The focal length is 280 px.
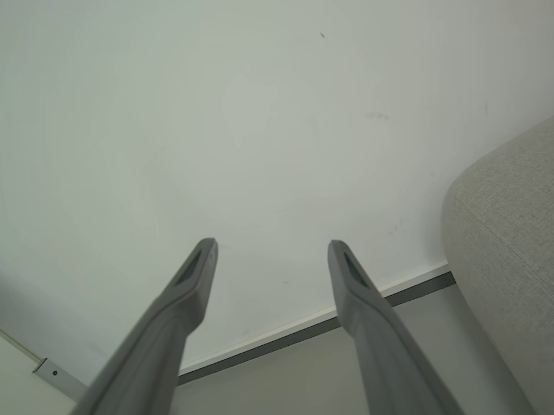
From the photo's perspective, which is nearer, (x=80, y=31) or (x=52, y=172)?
(x=80, y=31)

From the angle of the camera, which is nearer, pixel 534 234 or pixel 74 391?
pixel 534 234

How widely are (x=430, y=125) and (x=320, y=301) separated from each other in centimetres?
46.0

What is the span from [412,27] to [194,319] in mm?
532

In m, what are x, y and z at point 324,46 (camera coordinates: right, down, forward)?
(0.074, -0.258, 0.469)

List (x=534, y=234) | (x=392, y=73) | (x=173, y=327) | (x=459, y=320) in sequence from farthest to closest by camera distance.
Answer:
(x=459, y=320) > (x=392, y=73) > (x=534, y=234) > (x=173, y=327)

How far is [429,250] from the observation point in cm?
61.3

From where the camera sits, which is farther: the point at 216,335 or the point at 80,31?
the point at 216,335

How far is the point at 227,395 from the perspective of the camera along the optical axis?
75.2 cm

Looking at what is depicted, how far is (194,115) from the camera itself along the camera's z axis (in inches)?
21.00

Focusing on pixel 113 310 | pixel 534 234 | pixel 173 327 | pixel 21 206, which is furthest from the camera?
pixel 113 310

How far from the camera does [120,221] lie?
0.646 meters

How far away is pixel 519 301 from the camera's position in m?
0.249

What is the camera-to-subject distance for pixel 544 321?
0.715ft

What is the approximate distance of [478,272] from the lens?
1.041 ft

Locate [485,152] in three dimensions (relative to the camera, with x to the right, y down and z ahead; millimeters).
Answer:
(379, -101, 515)

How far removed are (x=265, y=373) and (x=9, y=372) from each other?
652mm

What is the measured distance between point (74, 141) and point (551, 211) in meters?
0.758

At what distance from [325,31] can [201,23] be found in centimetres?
20.0

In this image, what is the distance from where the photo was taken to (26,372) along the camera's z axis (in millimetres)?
669

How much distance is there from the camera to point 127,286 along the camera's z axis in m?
0.733

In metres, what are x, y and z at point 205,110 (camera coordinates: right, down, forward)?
(-0.132, -0.177, 0.527)

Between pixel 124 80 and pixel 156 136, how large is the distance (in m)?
0.106
